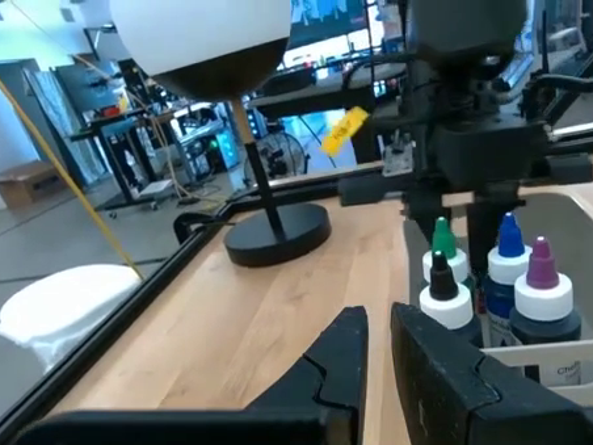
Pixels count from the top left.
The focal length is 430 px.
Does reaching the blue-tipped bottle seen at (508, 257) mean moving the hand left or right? Right.
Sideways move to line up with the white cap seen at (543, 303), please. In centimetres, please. Right by 9.6 centimetres.
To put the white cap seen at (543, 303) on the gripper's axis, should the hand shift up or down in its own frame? Down.
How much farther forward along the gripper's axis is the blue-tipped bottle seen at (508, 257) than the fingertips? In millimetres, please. 141 millimetres.
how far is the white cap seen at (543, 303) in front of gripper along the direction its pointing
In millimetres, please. 97 millimetres.
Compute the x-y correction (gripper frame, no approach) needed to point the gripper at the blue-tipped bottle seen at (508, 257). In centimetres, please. Right by 9.4 centimetres and down by 4.2 centimetres.
